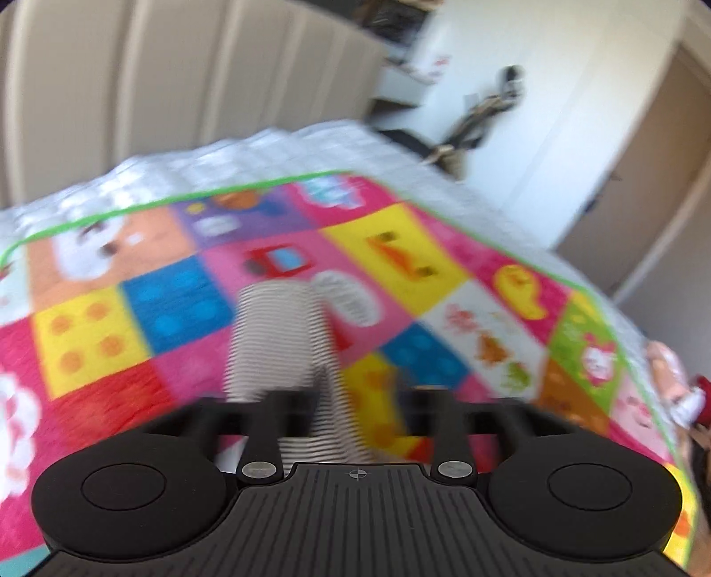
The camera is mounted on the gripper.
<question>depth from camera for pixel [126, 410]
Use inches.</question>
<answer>Somewhere near 7.7 in.</answer>
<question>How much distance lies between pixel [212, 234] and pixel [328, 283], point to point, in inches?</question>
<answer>Roughly 6.0 in in a straight line.</answer>
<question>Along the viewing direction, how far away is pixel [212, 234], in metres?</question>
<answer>Its depth is about 0.364 m.</answer>
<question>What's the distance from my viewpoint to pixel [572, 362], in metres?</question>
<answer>Roughly 0.509 m.</answer>
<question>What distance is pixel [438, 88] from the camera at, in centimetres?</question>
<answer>I'd estimate 167.4 cm.</answer>
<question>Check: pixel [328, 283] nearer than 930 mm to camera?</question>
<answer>Yep.</answer>
